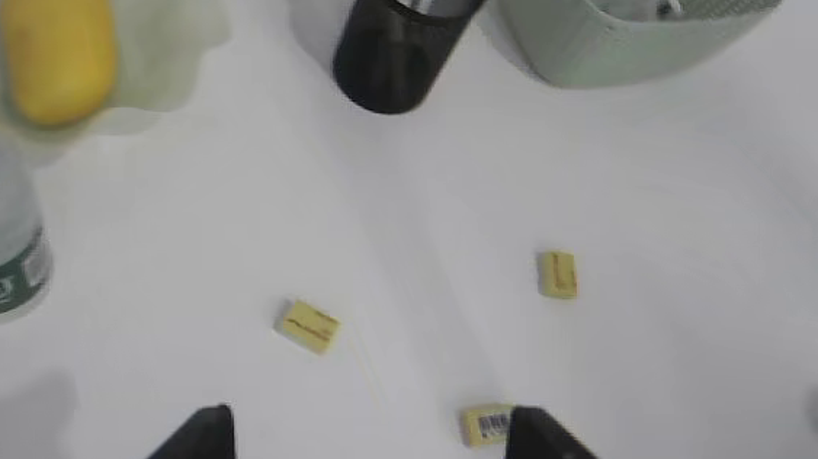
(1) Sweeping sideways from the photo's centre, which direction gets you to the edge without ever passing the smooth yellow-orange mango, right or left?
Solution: right
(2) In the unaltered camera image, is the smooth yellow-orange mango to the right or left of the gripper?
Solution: left
